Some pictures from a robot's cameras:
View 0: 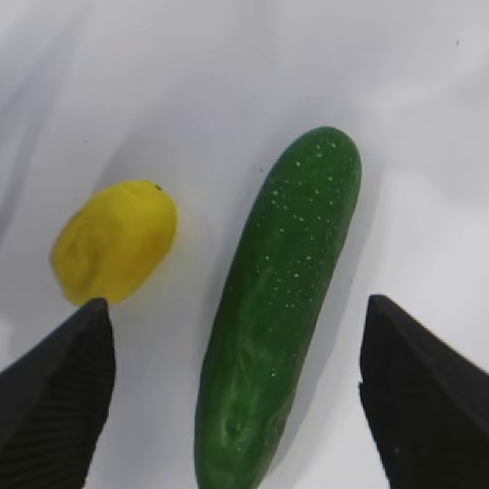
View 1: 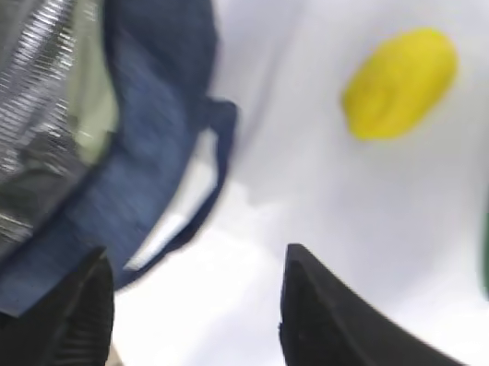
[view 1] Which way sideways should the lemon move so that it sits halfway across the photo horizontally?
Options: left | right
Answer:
left
